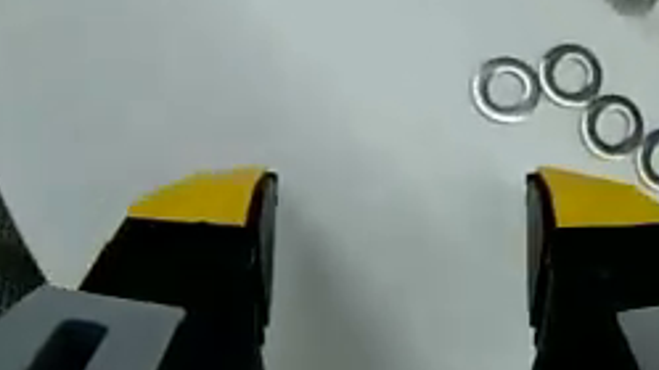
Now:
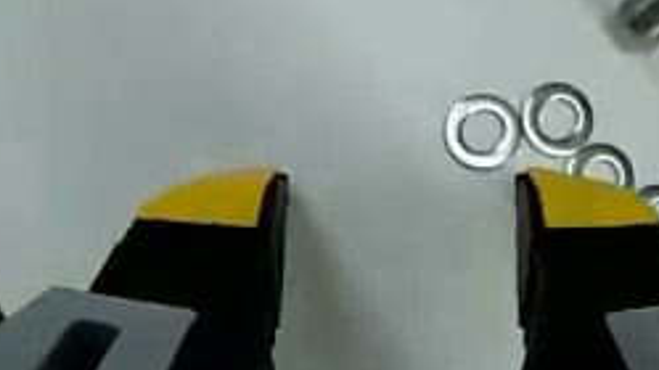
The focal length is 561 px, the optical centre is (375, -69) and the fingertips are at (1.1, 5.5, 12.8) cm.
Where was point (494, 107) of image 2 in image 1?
[514, 68]
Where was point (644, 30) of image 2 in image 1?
out of view
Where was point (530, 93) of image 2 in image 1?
[545, 55]
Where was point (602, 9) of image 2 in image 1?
out of view
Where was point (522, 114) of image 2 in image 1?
[539, 74]
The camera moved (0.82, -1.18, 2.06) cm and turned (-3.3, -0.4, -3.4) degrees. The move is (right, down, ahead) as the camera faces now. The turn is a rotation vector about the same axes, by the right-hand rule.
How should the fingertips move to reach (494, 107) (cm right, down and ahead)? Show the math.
Same point in image 1: (514, 68)
Lens distortion: small
Without the rotation = (514, 68) rotated by (3.3, 0.4, 3.4) degrees = (509, 42)
Disparity in y = 42 - 107 = -65 px
Pixels from centre = 42 - (-69) = 111 px
Depth = (focal length * move down - pixels from centre * move ahead) / disparity = (561 * (-1.18) - 111 * 2.06) / (-65) = (-661.98 - 228.66) / (-65) = -890.64 / (-65) = 13.7 cm
Right of the camera ≈ 3.0 cm
Down from the camera ≈ 4.5 cm
Offset = (right, down, depth) - fingertips = (3.0, 4.5, 13.7) - (1.1, 5.5, 12.8) = (1.9, -1.0, 0.9) cm
Between the fingers? maybe
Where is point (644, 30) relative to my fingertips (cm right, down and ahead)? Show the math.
Same point in image 1: out of view, so can't triangulate
Depth ≈ 13.6 cm
Right of the camera ≈ 7.2 cm
Down from the camera ≈ 2.6 cm
Offset = (right, down, depth) - fingertips = (7.2, 2.6, 13.6) - (1.1, 5.5, 12.8) = (6.1, -2.9, 0.8) cm
Between the fingers? no
